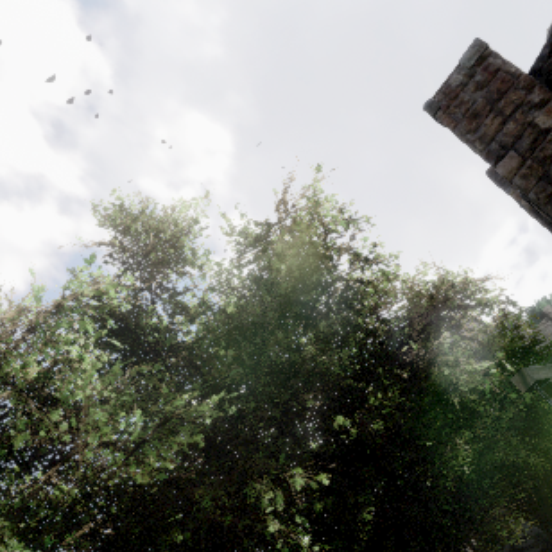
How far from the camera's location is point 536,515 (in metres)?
18.2

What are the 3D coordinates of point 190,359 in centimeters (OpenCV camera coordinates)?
(-148, 158, 1103)

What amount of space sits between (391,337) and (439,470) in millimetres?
2599

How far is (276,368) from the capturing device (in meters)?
8.74

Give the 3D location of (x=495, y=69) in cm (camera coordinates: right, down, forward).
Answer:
(337, -313, 837)

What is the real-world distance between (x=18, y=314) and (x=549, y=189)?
6.80 m

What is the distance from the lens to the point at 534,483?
1798 cm

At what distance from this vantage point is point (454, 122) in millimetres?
8682

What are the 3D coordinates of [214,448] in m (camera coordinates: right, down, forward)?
(-0.94, 2.90, 9.74)

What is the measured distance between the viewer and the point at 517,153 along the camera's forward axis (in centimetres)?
790

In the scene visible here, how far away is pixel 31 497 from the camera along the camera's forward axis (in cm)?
662

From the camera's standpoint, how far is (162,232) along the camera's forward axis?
12.4m

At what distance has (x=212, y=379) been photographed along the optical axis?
1042 centimetres

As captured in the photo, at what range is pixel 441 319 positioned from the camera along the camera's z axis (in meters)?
11.9
